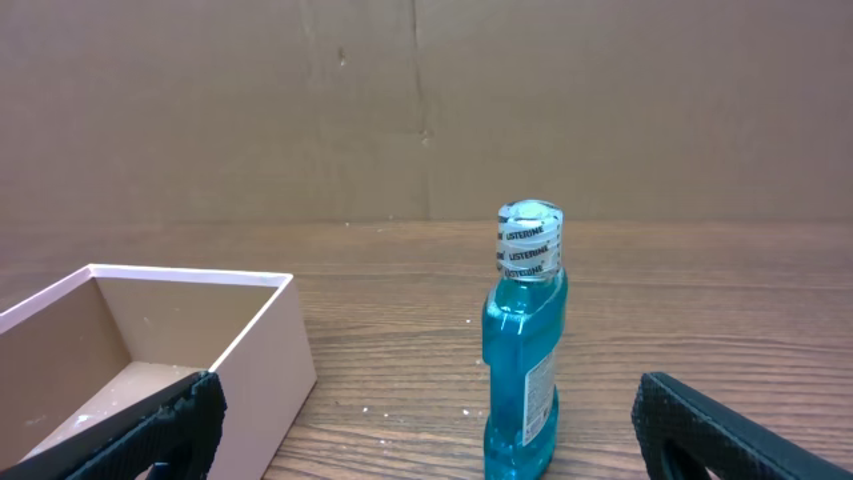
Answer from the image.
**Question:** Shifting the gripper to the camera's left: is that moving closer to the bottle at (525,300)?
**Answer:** no

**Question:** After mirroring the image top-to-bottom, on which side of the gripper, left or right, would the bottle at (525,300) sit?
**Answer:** right

